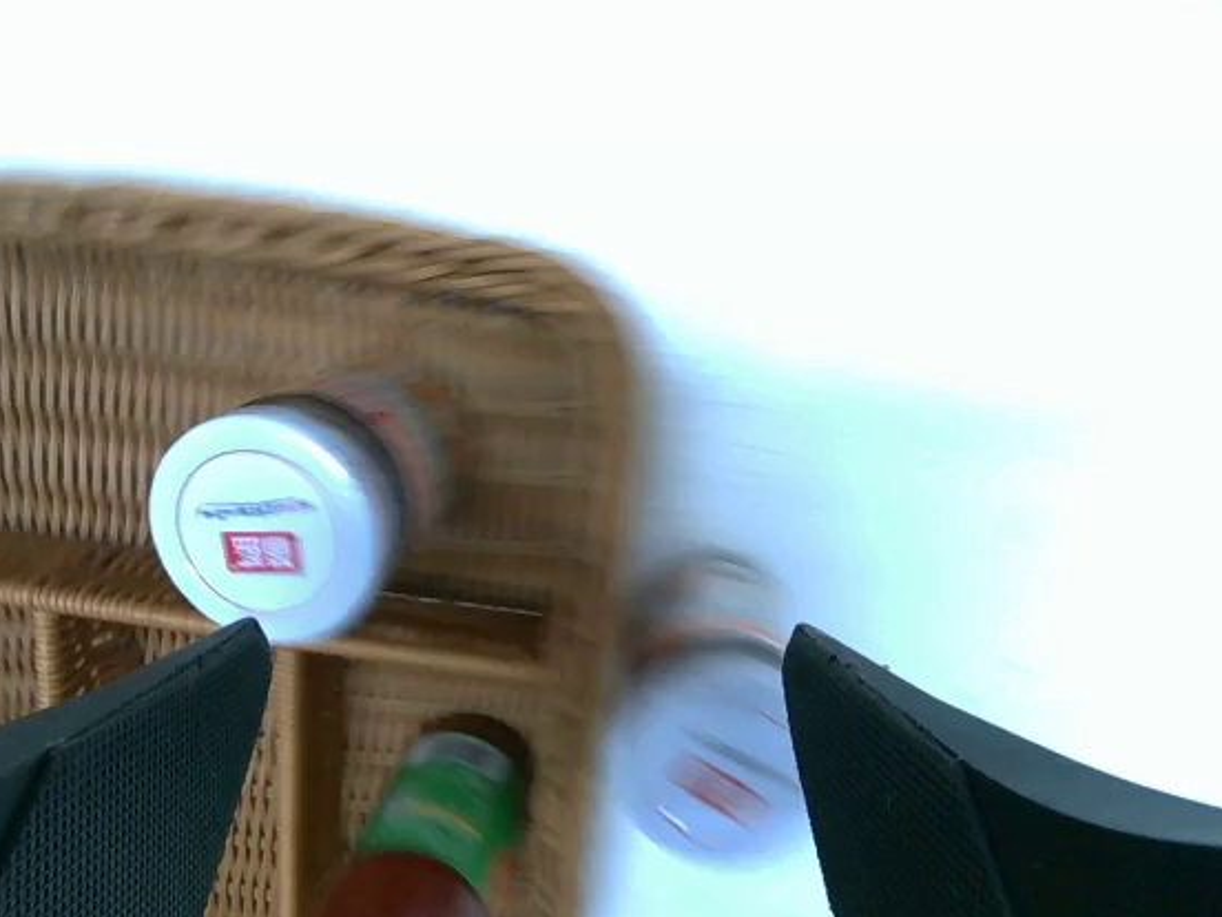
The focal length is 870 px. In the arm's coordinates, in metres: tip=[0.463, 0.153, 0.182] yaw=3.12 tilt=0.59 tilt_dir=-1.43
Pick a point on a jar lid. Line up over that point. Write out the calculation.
Jar lid: pixel (277, 521)
Spot straight below the gripper: (579, 491)
Offset right in the image: about -0.071 m
Offset up in the image: about 0.001 m
Image right, in the arm's axes = (cos(yaw), sin(yaw)) = (cos(3.12), sin(3.12)) = (-1.000, 0.022)
Image up, in the arm's axes = (-sin(yaw), cos(yaw)) = (-0.022, -1.000)
Move = offset right * image right + offset up * image up = -0.071 * (-1.000, 0.022) + 0.001 * (-0.022, -1.000) = (0.071, -0.003) m
Goal = tip + move = (0.463, 0.153) + (0.071, -0.003) = (0.534, 0.150) m
Distance to move = sqrt(0.071^2 + (-0.003)^2) = 0.071 m
Lined up before moving (within 0.02 m)? 0.071 >= 0.02, so no
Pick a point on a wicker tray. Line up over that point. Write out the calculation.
Wicker tray: pixel (45, 331)
Spot straight below the gripper: (579, 491)
Offset right in the image: about -0.194 m
Offset up in the image: about 0.040 m
Image right, in the arm's axes = (cos(yaw), sin(yaw)) = (cos(3.12), sin(3.12)) = (-1.000, 0.022)
Image up, in the arm's axes = (-sin(yaw), cos(yaw)) = (-0.022, -1.000)
Move = offset right * image right + offset up * image up = -0.194 * (-1.000, 0.022) + 0.040 * (-0.022, -1.000) = (0.193, -0.044) m
Goal = tip + move = (0.463, 0.153) + (0.193, -0.044) = (0.656, 0.109) m
Distance to move = sqrt(0.193^2 + (-0.044)^2) = 0.198 m
Lined up before moving (within 0.02 m)? 0.198 >= 0.02, so no
